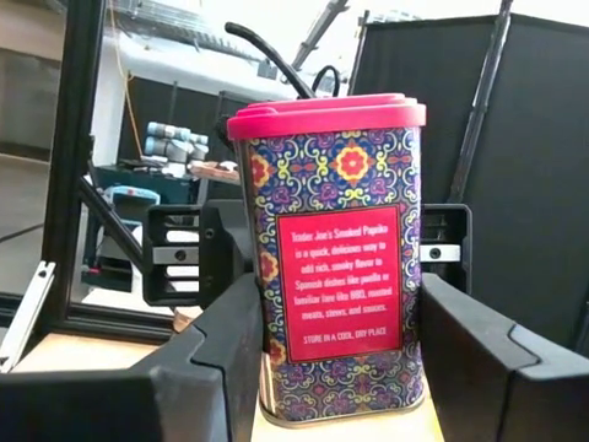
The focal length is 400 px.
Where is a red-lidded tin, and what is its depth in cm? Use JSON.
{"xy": [328, 149], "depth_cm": 8.9}
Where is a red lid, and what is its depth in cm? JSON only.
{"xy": [383, 111], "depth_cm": 8.9}
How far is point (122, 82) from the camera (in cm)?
374.1
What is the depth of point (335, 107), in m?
0.089
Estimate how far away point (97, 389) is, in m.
0.035
